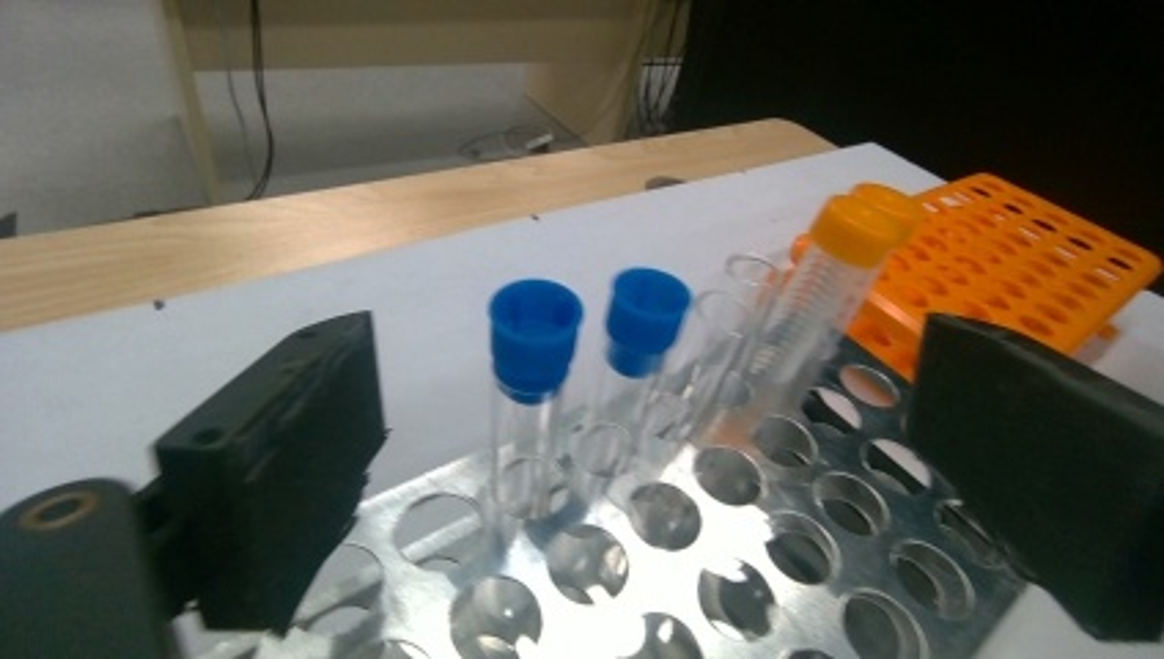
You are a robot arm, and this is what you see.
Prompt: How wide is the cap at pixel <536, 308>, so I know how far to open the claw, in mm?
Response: Somewhere near 14 mm.

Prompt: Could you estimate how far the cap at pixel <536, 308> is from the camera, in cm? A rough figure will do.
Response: Somewhere near 11 cm.

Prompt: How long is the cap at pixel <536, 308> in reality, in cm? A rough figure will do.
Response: That's around 2 cm.

